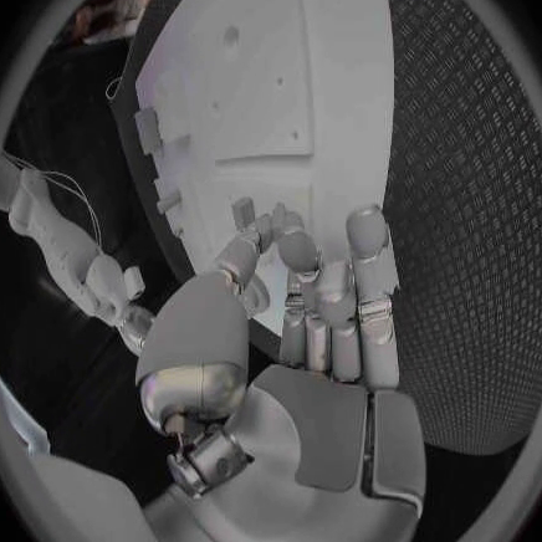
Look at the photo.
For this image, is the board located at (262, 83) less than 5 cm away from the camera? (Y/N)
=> N
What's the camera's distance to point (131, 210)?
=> The depth of point (131, 210) is 79.7 cm.
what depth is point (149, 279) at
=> Relative to the camera, point (149, 279) sits at a depth of 110.3 cm.
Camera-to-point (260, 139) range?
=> The estimated depth of point (260, 139) from the camera is 11.4 cm.
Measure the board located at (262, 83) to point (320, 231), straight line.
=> Measured in 3D, the distance from the board located at (262, 83) to point (320, 231) is 10.0 cm.
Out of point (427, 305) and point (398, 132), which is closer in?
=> Comparing point (427, 305) and point (398, 132), the smaller distance from the camera belongs to point (398, 132).
